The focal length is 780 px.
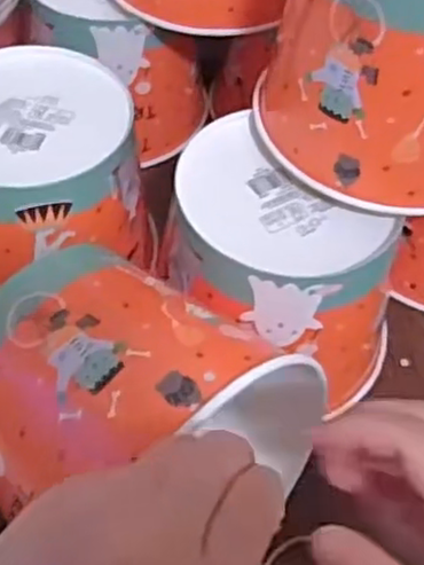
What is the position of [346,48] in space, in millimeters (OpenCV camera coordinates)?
(68, -116, 378)

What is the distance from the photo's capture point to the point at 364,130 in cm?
40.2

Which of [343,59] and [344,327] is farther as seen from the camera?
[344,327]

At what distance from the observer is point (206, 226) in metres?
0.427

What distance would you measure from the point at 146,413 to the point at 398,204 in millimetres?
189

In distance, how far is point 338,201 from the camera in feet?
1.448

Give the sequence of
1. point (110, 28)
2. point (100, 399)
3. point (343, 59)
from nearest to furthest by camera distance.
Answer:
point (100, 399)
point (343, 59)
point (110, 28)

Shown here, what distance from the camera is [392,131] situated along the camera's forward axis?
0.398 metres

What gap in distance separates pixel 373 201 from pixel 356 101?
0.211 feet

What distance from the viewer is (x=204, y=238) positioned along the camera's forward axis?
0.420 meters

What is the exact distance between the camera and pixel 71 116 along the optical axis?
482mm

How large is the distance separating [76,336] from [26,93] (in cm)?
19.9

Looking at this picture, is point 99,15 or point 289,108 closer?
point 289,108

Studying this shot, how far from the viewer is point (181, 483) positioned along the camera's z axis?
25.0 centimetres

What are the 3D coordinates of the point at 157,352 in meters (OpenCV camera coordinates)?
(-0.024, 0.030, 0.356)

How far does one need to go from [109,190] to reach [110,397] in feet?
0.526

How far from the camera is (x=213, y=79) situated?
690 millimetres

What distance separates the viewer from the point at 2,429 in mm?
372

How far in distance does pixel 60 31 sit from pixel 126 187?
0.489ft

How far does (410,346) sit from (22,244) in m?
0.271

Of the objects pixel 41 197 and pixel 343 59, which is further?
pixel 41 197

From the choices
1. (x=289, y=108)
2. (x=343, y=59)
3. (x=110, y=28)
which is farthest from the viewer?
(x=110, y=28)

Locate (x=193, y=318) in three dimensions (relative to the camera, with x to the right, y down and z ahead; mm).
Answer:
(-9, 16, 382)
